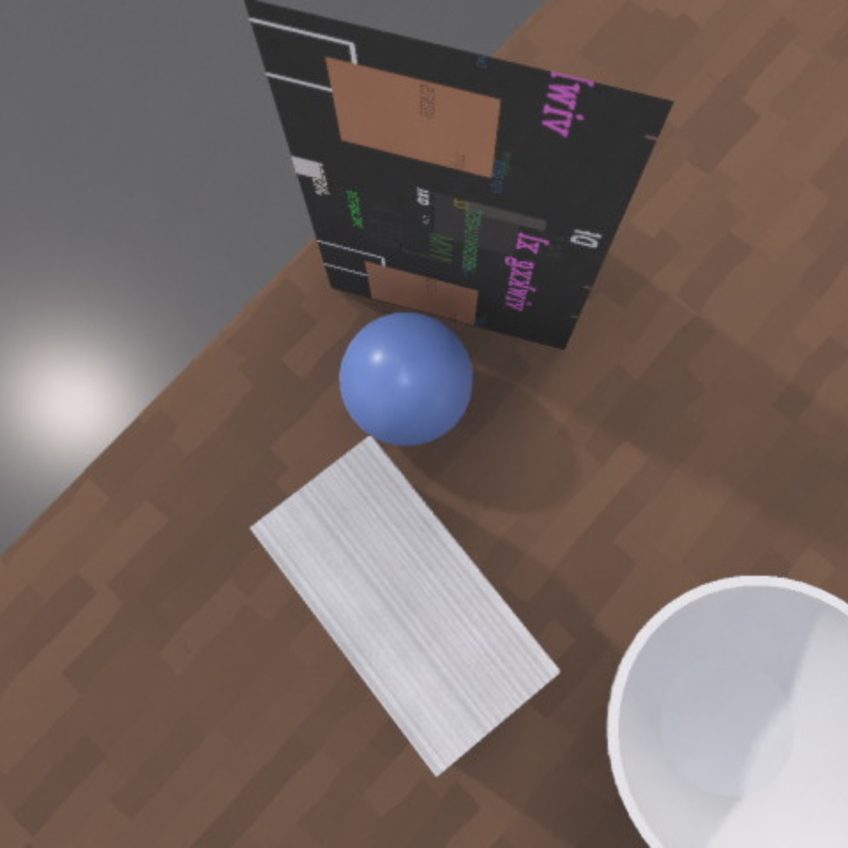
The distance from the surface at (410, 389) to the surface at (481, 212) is 5.6 centimeters.
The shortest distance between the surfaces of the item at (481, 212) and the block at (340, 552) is 5.3 centimeters.
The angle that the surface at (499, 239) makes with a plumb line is 0 degrees.
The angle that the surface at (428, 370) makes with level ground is 22 degrees.
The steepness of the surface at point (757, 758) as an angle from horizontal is 0 degrees.
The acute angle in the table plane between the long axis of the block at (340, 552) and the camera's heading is 35 degrees.
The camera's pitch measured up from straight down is 14 degrees.
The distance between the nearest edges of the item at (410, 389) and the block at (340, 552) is 0.5 centimeters.
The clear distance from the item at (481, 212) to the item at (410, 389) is 0.9 centimeters.
